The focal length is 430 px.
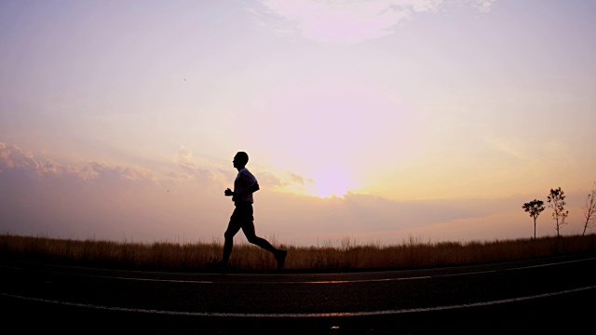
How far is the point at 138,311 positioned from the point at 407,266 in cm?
917

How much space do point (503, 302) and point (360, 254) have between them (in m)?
9.65

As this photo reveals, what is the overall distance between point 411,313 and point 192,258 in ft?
29.5

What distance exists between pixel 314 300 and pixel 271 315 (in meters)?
1.11

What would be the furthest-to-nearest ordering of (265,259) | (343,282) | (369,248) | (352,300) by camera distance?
1. (369,248)
2. (265,259)
3. (343,282)
4. (352,300)

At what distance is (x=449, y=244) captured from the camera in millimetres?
24891

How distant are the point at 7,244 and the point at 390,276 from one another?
15078 millimetres

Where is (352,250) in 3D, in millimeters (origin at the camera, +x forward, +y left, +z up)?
(17062, -2166, -3313)

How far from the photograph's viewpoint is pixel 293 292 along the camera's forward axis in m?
6.35

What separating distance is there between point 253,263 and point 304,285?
5023 mm

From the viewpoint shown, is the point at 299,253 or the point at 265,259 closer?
the point at 265,259

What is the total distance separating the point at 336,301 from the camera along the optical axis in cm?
555

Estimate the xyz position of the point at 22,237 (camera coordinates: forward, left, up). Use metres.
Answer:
(21.53, 13.81, -3.53)

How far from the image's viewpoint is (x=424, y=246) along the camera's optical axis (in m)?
20.4

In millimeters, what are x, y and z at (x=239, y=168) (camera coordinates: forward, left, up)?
(9672, 1312, -31)

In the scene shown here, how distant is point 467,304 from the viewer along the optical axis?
5234 millimetres

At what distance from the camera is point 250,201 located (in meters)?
9.43

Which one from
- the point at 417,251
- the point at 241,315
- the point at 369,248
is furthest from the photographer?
the point at 369,248

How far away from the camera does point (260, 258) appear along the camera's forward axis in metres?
12.8

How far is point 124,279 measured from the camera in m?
7.88

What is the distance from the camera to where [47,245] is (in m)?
16.1

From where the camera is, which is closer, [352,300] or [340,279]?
[352,300]

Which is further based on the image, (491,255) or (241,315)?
(491,255)
